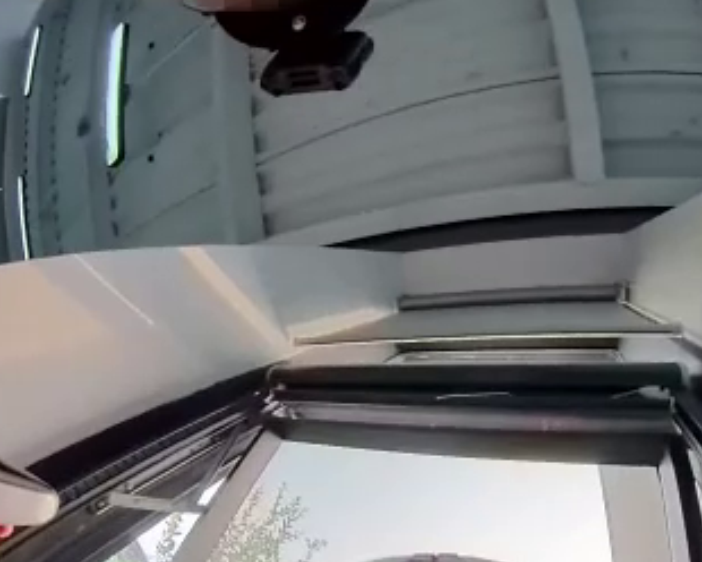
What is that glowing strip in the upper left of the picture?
It looks like a long tube-style light fixed to the ceiling.
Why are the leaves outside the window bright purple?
They aren't purple; they're green.
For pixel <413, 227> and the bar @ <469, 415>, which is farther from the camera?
Pixel <413, 227>
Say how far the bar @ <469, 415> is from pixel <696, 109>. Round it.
154 cm
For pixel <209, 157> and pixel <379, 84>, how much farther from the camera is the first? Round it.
66 cm
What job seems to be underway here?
It's not clear from this view, though the camera is pointed at an open window or hatch with roller blinds, so it may involve working on or near it.
